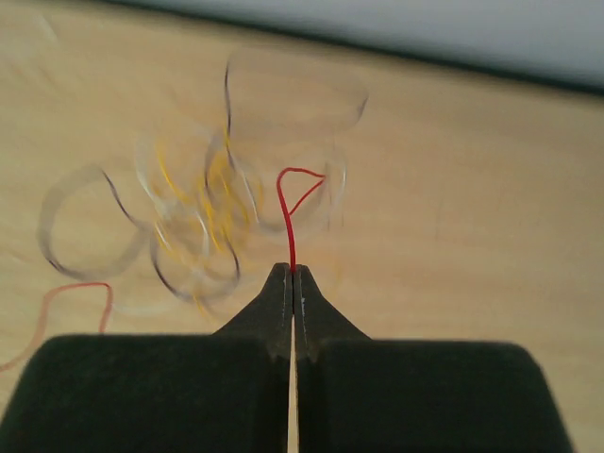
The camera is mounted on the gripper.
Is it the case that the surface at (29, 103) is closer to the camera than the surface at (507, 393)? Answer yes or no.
No
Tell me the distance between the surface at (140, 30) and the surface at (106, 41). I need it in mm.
approx 33 mm
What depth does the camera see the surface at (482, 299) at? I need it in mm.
335 mm, roughly.
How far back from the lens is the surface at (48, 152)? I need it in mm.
I'd say 335 mm.
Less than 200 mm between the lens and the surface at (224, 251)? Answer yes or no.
No
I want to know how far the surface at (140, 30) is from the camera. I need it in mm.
353 mm.
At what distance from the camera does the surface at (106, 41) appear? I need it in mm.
Somewhere near 350 mm.
